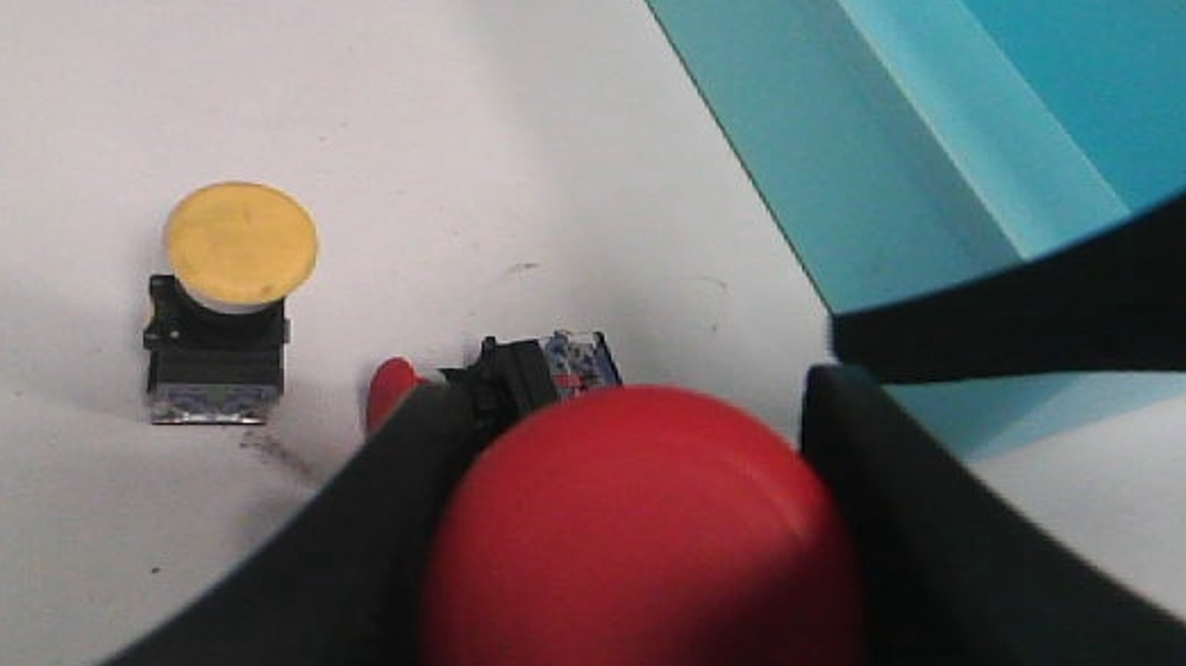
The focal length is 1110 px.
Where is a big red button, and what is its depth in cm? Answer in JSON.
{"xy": [644, 587], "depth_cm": 9.1}
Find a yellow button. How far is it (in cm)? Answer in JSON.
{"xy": [237, 246], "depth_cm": 27.9}
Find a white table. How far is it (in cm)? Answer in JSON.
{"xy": [278, 39], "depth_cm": 42.6}
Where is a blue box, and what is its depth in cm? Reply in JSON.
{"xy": [957, 85], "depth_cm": 57.9}
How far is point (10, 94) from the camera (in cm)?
36.4
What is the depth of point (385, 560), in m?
0.084
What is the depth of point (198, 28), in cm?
41.4
